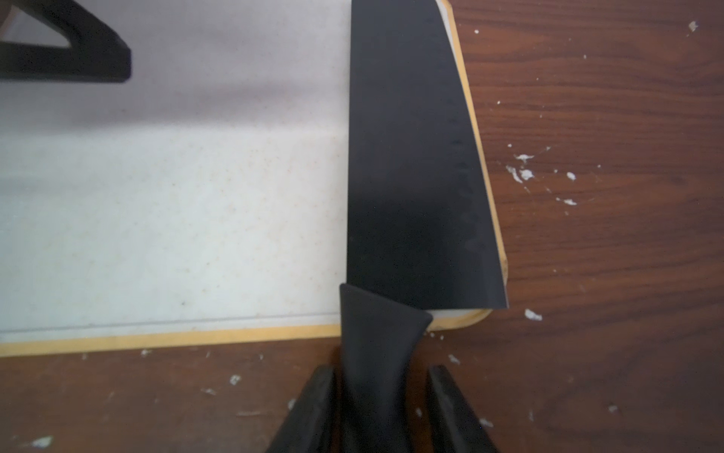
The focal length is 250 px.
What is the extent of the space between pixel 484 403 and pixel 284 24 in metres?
0.225

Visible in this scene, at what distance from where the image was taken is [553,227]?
12.9 cm

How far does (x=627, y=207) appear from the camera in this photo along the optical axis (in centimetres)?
13.4

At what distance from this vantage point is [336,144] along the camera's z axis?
0.449ft

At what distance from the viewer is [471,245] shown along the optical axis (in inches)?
4.59

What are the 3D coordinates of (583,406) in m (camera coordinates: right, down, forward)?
(0.087, 0.067, 0.102)

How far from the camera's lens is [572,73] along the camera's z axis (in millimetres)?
167

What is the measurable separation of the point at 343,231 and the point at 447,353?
0.220ft

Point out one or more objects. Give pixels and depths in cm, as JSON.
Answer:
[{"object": "cutting board", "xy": [157, 215], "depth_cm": 11.9}, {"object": "knife", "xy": [411, 176], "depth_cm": 12.6}]

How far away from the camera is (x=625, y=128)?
153 mm

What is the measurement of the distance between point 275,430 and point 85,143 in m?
0.162

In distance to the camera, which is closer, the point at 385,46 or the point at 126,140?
the point at 126,140

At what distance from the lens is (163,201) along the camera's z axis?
12.2 centimetres

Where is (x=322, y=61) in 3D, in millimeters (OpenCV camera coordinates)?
(-28, -96, 157)

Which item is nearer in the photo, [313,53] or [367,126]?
[367,126]

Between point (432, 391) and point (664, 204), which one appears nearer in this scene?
point (432, 391)

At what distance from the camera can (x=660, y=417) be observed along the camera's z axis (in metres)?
0.101

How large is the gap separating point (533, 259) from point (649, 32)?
0.204 metres
